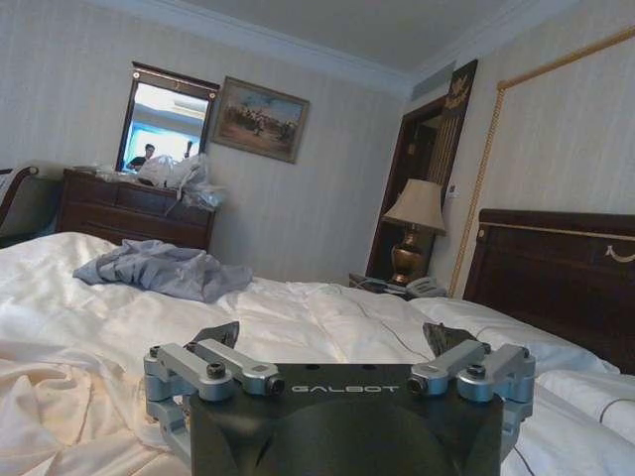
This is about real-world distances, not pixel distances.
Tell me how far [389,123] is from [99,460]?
3.874m

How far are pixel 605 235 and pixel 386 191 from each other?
2504 mm

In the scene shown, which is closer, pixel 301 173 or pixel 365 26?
pixel 365 26

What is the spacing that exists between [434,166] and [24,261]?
266.0cm

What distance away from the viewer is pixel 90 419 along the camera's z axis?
512 millimetres

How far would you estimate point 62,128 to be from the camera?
3325mm

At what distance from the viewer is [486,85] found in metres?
2.567

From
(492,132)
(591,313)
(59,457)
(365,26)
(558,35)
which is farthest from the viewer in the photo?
(365,26)

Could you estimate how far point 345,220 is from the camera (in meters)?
3.919

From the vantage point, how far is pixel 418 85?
3709mm

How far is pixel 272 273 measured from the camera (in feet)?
12.570

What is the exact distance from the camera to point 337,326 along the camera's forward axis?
1111 mm

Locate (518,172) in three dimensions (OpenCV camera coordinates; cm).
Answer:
(111.6, -37.1, 210.0)

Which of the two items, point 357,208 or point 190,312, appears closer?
point 190,312

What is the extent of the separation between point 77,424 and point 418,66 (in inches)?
152.23

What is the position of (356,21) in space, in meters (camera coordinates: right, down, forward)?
(0.348, -1.742, 3.071)

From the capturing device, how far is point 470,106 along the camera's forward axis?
270.6cm

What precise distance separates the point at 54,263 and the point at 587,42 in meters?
2.419

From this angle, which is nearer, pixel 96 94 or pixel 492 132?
pixel 492 132

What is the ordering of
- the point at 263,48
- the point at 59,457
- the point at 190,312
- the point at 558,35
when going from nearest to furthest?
1. the point at 59,457
2. the point at 190,312
3. the point at 558,35
4. the point at 263,48

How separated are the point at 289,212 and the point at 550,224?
2452mm

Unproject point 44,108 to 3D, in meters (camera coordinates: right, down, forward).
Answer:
(-2.288, -1.123, 3.281)

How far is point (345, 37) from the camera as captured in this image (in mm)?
3376
